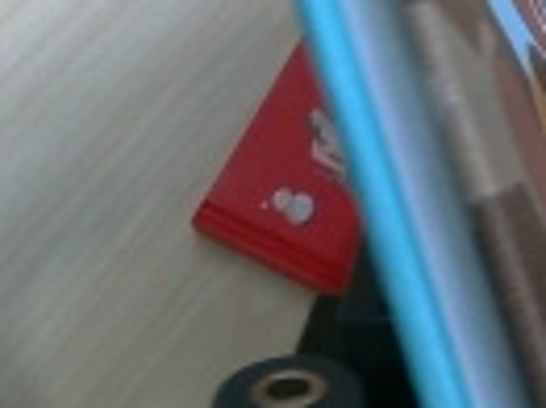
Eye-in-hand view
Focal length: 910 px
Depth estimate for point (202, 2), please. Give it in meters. 0.33m.
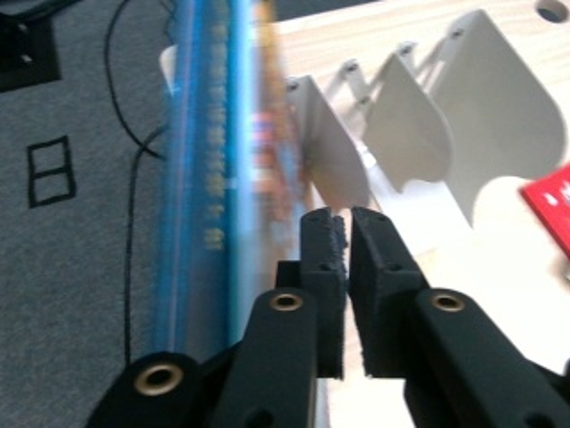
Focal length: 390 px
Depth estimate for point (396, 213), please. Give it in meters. 0.41m.
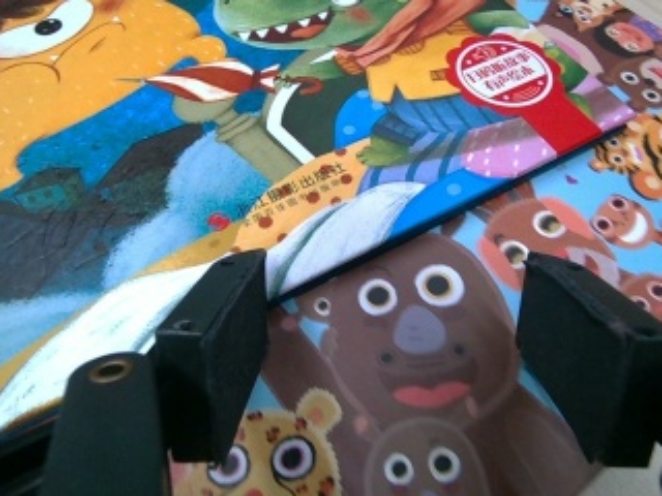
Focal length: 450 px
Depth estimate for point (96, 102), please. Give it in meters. 0.12m.
